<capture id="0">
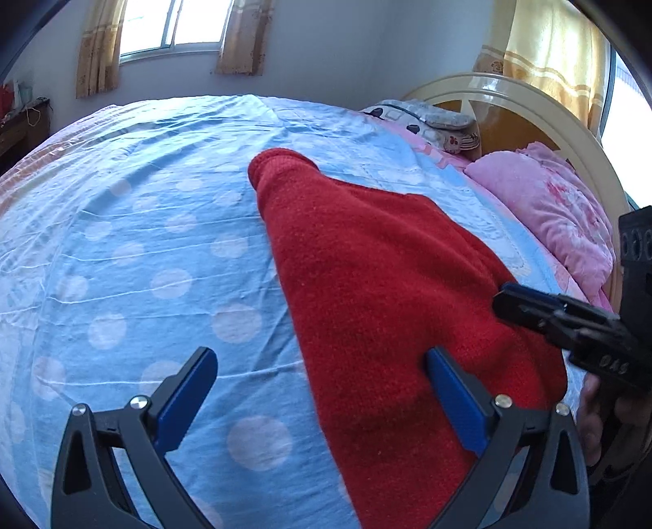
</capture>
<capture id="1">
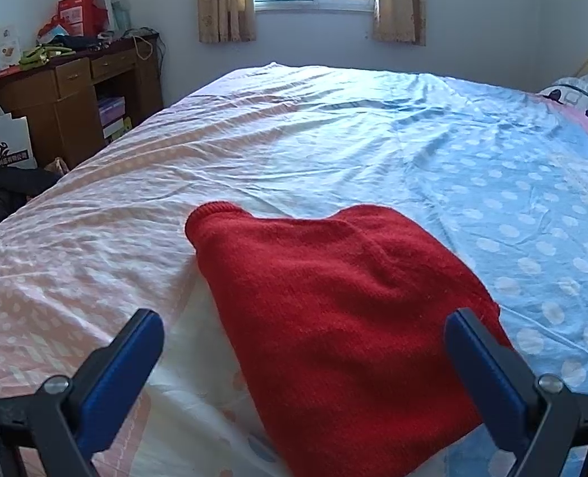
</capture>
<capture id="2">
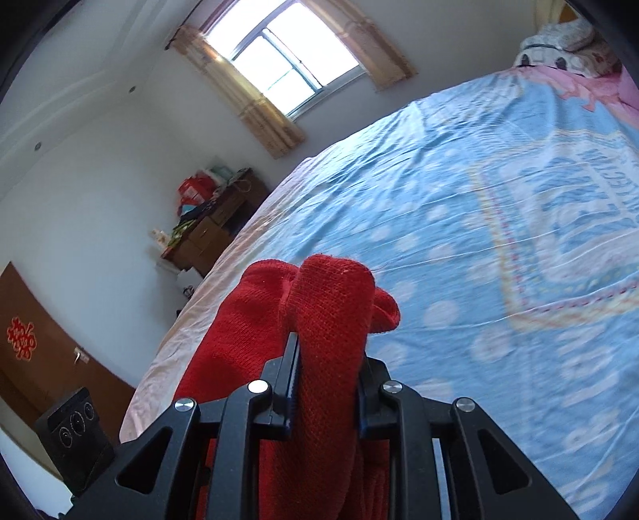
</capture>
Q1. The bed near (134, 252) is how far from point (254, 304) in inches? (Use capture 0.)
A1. 4.3 inches.

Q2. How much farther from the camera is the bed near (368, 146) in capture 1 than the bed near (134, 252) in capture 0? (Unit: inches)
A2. 16.4 inches.

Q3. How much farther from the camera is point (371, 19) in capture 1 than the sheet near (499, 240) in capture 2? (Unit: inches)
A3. 63.9 inches.

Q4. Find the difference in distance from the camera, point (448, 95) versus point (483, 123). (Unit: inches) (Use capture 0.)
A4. 5.2 inches.

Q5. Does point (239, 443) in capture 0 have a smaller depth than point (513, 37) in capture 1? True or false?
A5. True.

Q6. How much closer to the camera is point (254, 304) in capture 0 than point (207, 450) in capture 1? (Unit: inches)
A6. 1.0 inches.

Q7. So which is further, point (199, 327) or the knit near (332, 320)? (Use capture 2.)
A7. Point (199, 327).

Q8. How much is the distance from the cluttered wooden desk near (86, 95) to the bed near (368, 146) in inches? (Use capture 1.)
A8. 62.8 inches.

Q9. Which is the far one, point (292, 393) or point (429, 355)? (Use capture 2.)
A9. Point (429, 355).

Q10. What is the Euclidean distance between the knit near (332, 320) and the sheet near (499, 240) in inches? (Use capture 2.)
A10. 7.9 inches.

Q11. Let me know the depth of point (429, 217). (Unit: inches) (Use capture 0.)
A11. 7.5 inches.

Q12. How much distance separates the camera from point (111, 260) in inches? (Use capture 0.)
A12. 5.5 inches.

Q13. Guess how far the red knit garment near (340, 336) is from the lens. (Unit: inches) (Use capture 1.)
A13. 7.5 inches.

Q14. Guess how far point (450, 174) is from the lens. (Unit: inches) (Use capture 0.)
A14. 20.5 inches.

